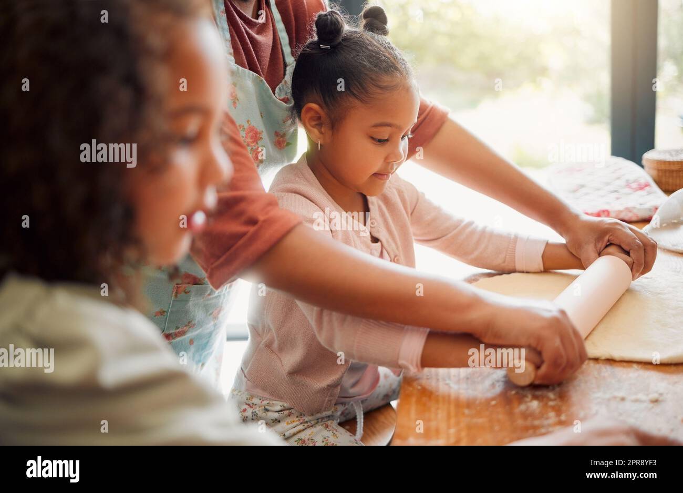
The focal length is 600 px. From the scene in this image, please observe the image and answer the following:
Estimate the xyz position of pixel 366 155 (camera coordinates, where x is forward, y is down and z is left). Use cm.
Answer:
(110, -17, -5)

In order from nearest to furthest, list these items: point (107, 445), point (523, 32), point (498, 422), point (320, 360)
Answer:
point (107, 445), point (498, 422), point (320, 360), point (523, 32)

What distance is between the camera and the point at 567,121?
2240mm

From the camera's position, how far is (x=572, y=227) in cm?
121

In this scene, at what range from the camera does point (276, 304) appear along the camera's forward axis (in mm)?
1066

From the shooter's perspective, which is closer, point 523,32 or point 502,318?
point 502,318

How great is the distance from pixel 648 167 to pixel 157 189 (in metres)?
1.59

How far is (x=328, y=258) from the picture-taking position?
0.79 metres

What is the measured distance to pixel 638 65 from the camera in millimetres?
2100

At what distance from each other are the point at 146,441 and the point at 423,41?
1.93m

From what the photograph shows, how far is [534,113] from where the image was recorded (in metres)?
2.23

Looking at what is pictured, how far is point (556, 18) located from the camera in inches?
82.7

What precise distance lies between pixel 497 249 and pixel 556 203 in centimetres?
15

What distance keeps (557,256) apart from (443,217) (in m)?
0.25

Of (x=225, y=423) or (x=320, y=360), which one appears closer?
(x=225, y=423)

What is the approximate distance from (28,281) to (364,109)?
0.73 metres

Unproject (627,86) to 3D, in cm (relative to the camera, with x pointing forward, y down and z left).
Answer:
(213, -56, -101)

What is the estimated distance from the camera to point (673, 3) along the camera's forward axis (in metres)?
2.04

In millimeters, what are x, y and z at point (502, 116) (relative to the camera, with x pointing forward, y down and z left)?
(2260, -485, -601)

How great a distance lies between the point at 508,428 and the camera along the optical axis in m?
0.76

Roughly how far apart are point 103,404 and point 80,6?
0.30 metres

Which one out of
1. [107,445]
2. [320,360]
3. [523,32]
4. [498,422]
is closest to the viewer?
[107,445]

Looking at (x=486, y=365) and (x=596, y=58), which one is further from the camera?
(x=596, y=58)
